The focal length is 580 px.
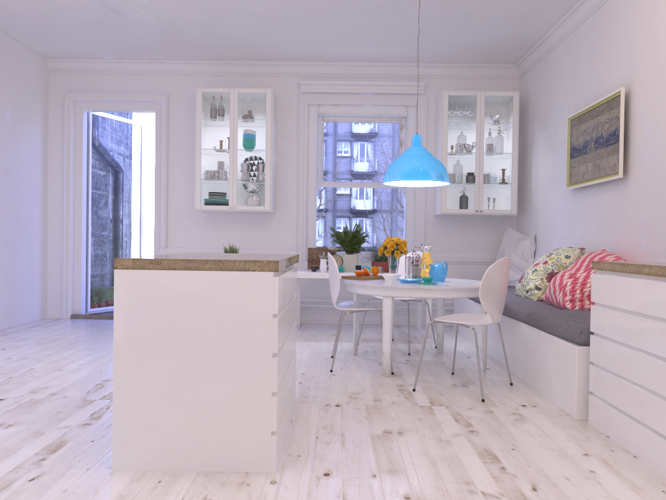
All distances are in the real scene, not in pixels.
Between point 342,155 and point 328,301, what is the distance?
168 cm

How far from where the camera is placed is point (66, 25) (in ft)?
18.0

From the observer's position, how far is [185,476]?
2246 mm

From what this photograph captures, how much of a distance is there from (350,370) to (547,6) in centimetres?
344

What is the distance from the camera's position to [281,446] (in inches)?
98.4

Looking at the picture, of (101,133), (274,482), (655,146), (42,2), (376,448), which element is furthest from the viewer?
(101,133)

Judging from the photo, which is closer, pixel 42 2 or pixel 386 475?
pixel 386 475

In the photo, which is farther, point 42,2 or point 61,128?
point 61,128

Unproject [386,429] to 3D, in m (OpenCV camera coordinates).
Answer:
(0.26, 0.88, 2.85)

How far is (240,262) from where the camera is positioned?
2.28 meters

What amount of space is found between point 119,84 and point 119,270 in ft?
16.2

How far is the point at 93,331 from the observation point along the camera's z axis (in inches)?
224

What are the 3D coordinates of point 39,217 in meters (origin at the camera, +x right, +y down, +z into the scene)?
(-3.26, -0.36, 6.40)

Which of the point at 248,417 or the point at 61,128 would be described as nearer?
the point at 248,417

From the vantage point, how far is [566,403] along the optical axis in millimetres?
3178

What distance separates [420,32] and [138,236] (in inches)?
173

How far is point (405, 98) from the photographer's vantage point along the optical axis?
6.51m

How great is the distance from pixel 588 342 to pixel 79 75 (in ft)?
19.7

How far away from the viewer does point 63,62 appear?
650cm

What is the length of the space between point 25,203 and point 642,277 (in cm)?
588

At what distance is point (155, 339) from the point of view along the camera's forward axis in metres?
2.29

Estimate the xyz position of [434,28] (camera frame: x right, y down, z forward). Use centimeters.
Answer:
(96, -207, 541)

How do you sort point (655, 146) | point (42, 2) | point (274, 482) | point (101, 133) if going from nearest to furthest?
point (274, 482) → point (655, 146) → point (42, 2) → point (101, 133)
